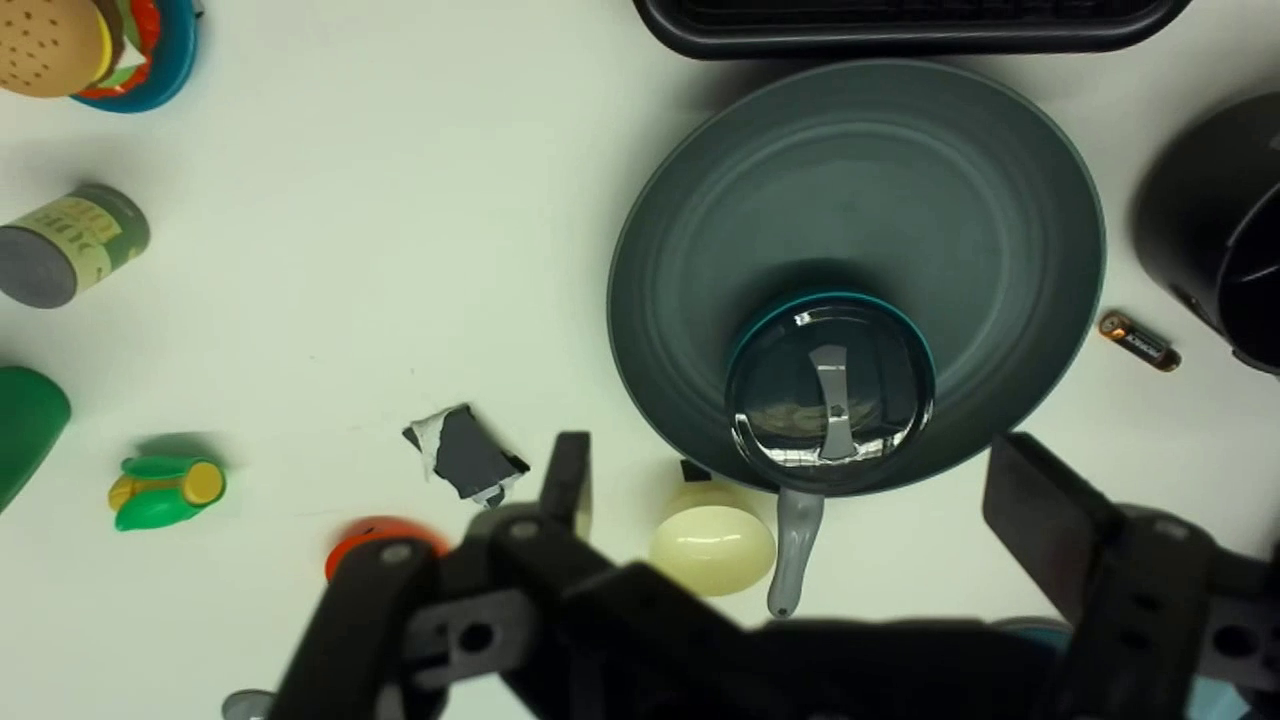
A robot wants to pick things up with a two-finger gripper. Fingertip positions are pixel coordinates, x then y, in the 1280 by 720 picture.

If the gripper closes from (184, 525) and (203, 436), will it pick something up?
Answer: Yes

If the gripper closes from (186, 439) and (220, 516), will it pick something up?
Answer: Yes

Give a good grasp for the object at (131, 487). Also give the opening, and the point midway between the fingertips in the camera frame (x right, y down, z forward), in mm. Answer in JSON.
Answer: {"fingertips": [[157, 434], [200, 523]], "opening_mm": 78, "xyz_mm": [-309, 79, 491]}

